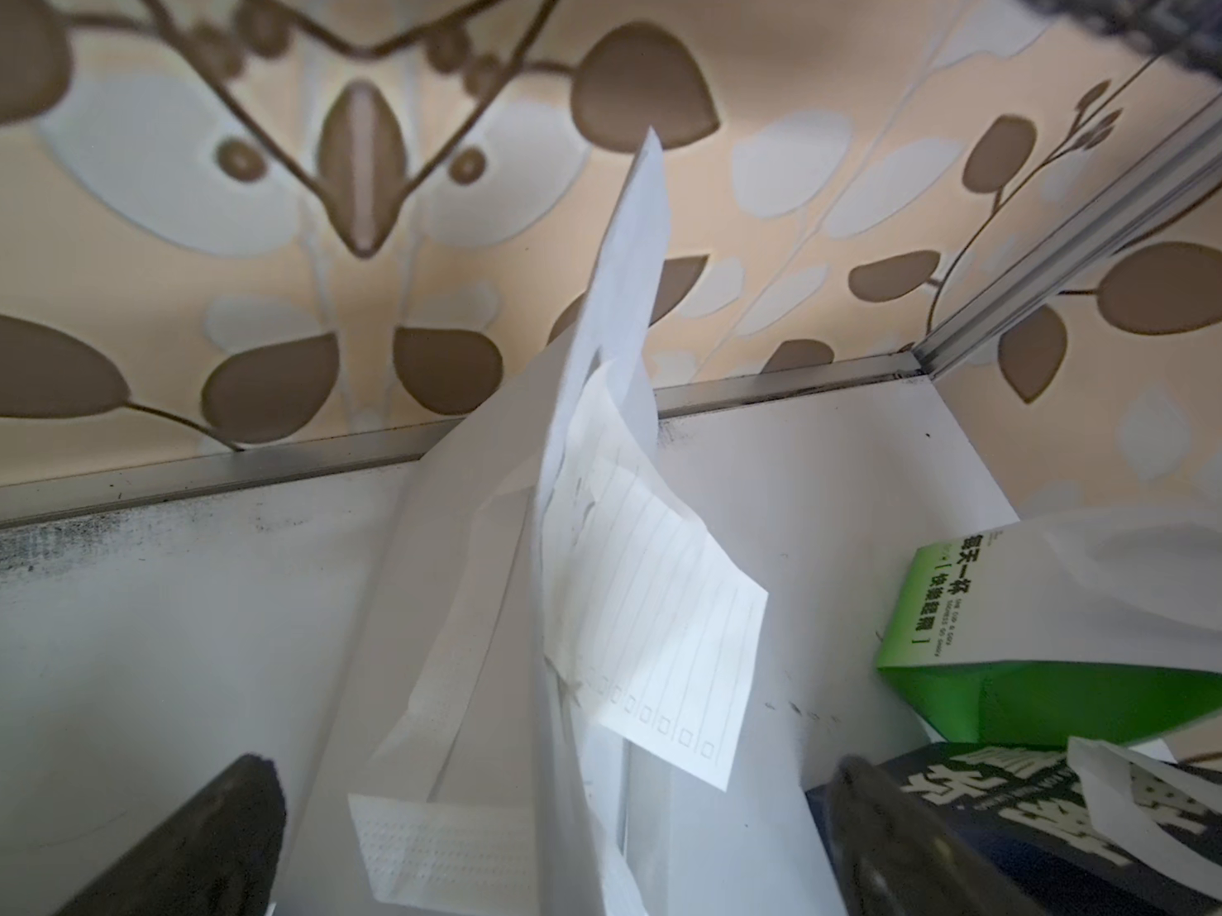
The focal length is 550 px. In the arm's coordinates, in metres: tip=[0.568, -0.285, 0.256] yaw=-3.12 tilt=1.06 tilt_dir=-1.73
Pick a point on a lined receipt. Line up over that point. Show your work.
Lined receipt: at (651, 605)
Spot straight below the gripper: (413, 826)
Offset right in the picture ≈ 0.048 m
Offset up in the picture ≈ 0.051 m
Picture right, in the arm's axes = (cos(yaw), sin(yaw)) = (cos(-3.12), sin(-3.12)) = (-1.000, -0.022)
Picture up, in the arm's axes = (-sin(yaw), cos(yaw)) = (0.022, -1.000)
Move = offset right × picture right + offset up × picture up = 0.048 × (-1.000, -0.022) + 0.051 × (0.022, -1.000) = (-0.047, -0.052) m
Target = tip + move = (0.568, -0.285) + (-0.047, -0.052) = (0.521, -0.337) m
Distance to move = √((-0.047)² + (-0.052)²) = 0.070 m
Lined up already (within 0.02 m)? 0.070 ≥ 0.02, so no
